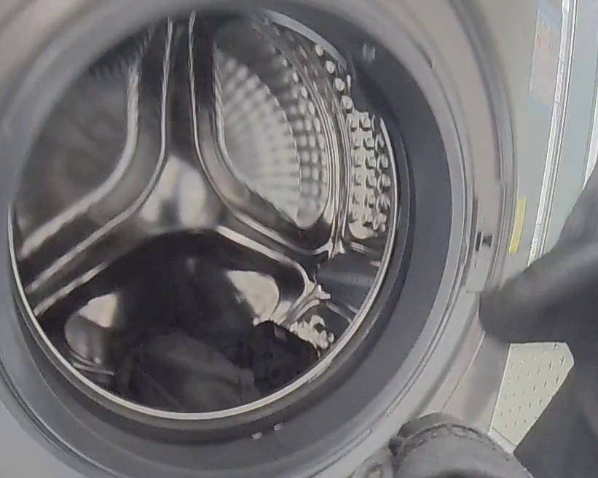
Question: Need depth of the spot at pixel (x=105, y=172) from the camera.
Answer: 402 millimetres.

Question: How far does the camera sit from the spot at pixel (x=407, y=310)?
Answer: 319 millimetres.

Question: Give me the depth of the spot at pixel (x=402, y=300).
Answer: 329 millimetres.

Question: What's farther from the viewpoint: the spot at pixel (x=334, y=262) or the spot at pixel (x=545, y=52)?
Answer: The spot at pixel (x=334, y=262).

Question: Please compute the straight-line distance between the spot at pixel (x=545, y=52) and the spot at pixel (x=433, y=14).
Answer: 161 millimetres.

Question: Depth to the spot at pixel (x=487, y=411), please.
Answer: 385 millimetres.

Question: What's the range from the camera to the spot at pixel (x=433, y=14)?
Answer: 225 millimetres.

